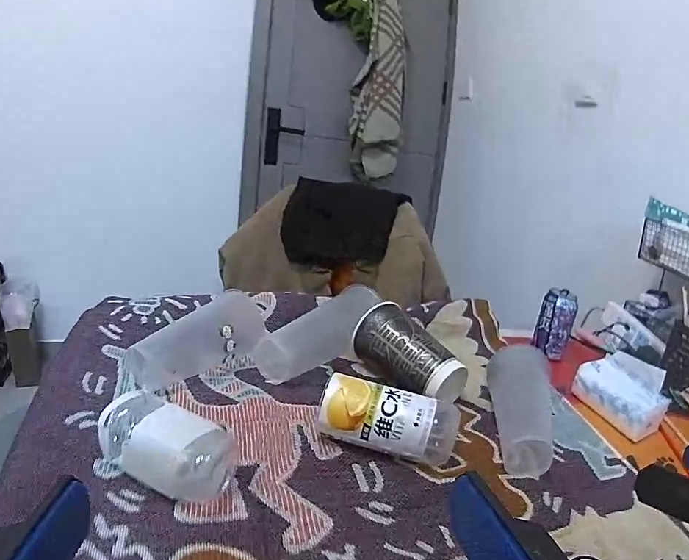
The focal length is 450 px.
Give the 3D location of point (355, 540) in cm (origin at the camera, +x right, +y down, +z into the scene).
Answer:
(1.4, 19.9, 31.0)

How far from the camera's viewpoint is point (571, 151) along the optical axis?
1.290 m

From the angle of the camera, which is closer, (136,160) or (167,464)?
(167,464)

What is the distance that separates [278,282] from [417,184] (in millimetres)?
1084

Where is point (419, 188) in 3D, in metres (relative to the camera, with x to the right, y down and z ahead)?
(0.354, -0.427, 2.063)

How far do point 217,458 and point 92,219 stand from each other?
1.671m

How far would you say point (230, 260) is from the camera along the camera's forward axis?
1211 millimetres

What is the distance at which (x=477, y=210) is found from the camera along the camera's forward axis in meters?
1.802

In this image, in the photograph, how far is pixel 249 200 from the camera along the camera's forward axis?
72.44 inches

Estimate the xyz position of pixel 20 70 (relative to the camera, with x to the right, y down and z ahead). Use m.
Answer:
(-1.227, -0.918, 1.341)

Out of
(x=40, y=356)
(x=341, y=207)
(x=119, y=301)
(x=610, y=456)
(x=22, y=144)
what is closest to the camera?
(x=610, y=456)

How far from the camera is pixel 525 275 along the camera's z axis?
4.983 ft

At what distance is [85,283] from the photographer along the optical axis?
171.0cm

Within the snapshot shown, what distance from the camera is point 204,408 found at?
0.444 m

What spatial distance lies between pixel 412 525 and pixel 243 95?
5.673 ft

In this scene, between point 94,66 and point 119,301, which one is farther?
point 94,66

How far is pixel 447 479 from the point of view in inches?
15.34

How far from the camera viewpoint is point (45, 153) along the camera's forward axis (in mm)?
1488

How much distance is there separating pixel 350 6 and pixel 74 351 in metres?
1.710

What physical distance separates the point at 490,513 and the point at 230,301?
0.478m

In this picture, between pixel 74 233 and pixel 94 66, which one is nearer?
pixel 94 66

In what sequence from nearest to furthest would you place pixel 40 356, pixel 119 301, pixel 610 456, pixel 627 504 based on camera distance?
1. pixel 627 504
2. pixel 610 456
3. pixel 119 301
4. pixel 40 356

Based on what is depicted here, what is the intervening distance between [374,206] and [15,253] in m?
1.501
